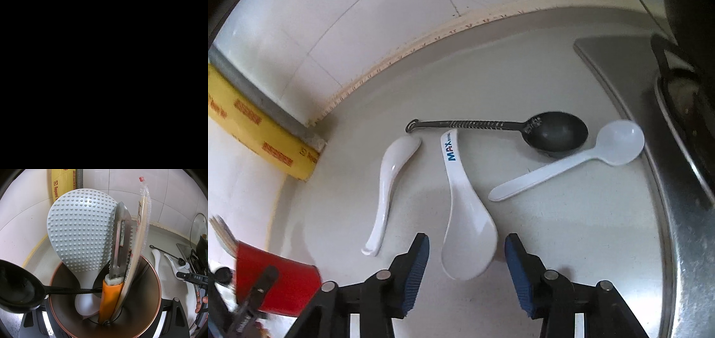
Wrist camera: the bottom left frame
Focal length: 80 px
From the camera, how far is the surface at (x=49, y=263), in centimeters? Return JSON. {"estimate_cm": 29.3}
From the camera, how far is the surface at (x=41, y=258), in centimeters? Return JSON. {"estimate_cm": 31.0}
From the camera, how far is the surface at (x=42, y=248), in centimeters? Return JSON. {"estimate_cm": 35.2}
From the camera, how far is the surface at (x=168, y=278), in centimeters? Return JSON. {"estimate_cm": 26.8}
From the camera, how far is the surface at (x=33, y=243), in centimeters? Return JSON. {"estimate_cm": 34.7}
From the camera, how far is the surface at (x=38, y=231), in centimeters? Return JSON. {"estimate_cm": 36.5}
